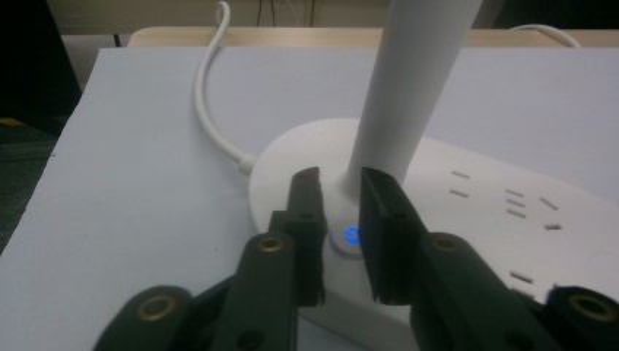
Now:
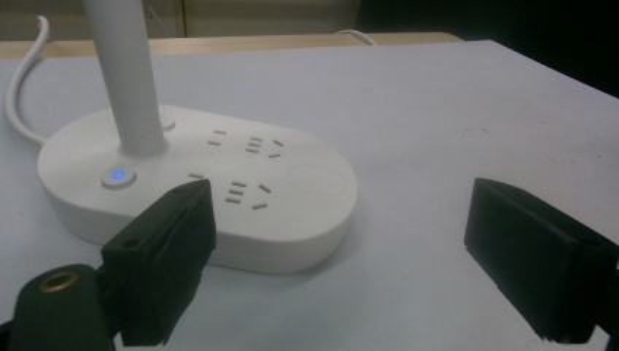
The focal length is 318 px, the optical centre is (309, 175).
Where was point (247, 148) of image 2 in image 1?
[508, 208]
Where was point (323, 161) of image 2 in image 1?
out of view
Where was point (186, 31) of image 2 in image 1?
[312, 19]
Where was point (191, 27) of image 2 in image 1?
[318, 14]
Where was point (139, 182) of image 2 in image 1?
hidden
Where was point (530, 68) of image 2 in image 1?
out of view
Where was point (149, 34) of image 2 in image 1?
[279, 20]
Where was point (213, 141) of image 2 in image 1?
[457, 189]
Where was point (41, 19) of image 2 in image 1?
[223, 5]
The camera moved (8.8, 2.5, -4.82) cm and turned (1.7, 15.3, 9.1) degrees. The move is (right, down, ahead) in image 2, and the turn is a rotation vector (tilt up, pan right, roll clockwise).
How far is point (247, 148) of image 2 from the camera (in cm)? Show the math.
Match in image 1: (508, 208)
Lens distortion: small
Without the rotation = (508, 208) rotated by (-1.7, -15.3, -9.1) degrees = (408, 191)
Parallax in x = 408 - 247 = 161 px
Pixels from centre = 408 - 309 = 99 px
Depth = (focal length * move right - pixels from centre * move ahead) / parallax = (318 * 8.8 - 99 * (-4.82)) / 161 = (2798.4 - (-477.18)) / 161 = 3275.58 / 161 = 20.3 cm
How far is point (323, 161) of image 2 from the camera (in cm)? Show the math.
Match in image 1: out of view, so can't triangulate
Estimated depth: about 20.4 cm
